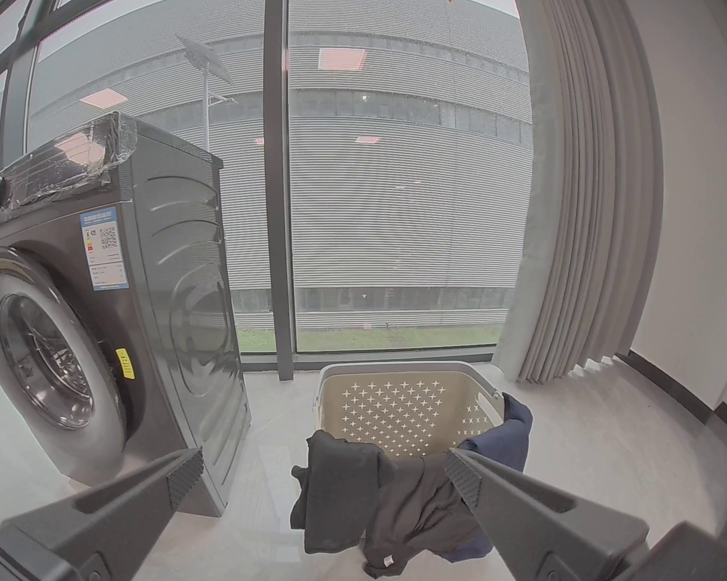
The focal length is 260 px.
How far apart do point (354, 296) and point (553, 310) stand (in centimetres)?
86.0

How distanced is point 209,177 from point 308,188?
52.7 cm

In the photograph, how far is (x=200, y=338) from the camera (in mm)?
448

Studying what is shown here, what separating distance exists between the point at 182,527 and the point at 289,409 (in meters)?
0.53

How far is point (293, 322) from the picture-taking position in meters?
1.10

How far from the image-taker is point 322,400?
0.51 meters

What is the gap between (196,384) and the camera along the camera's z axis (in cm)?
41.1

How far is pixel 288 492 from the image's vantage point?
54.4 centimetres

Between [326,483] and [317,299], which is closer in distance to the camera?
[326,483]

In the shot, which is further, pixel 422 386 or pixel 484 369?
pixel 484 369

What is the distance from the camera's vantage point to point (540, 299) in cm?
97.8

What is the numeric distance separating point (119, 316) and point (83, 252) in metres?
0.10

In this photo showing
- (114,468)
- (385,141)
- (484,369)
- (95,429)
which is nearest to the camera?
(95,429)

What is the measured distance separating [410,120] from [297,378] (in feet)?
3.86

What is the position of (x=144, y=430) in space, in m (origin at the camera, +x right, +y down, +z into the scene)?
(-0.379, 0.242, 0.318)

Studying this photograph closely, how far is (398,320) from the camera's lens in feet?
4.03

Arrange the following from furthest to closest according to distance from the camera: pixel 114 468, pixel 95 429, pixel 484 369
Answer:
pixel 484 369 → pixel 114 468 → pixel 95 429

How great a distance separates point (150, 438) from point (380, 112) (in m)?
1.25

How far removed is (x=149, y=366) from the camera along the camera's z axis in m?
0.29

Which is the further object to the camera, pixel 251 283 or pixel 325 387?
pixel 251 283

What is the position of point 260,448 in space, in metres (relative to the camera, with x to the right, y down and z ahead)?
(-0.306, 0.486, 0.673)

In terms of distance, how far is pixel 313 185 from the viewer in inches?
39.28

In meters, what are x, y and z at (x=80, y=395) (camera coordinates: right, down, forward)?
(-0.498, 0.178, 0.274)
